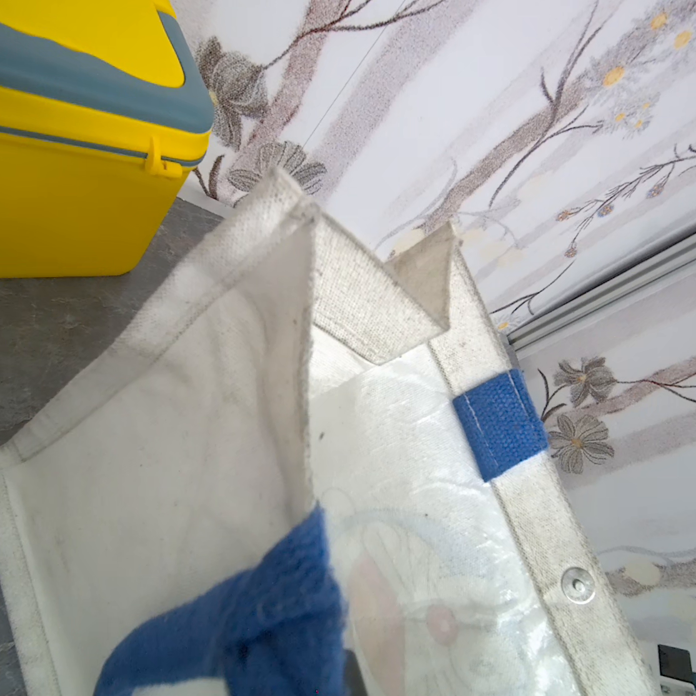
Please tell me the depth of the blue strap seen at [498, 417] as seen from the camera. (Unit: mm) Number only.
206

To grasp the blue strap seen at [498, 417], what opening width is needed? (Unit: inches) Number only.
1.4

